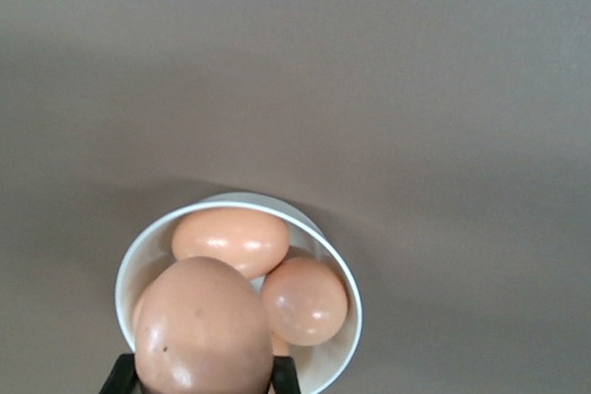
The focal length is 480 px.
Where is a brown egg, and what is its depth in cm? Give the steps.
Pixel: (304, 296)
Opposite edges: (291, 258), (319, 342)
Size in pixels = √((319 − 291)² + (342 − 258)²) = 89 px
Real size ≈ 4.1 cm
Depth = focal length × real size ÷ size in pixels = 480 × 4.1 ÷ 89 = 22.1 cm
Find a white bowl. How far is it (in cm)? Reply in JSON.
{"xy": [320, 363], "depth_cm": 24.1}
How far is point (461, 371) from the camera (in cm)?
27.4
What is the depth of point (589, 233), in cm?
23.5
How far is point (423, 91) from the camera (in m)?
0.221
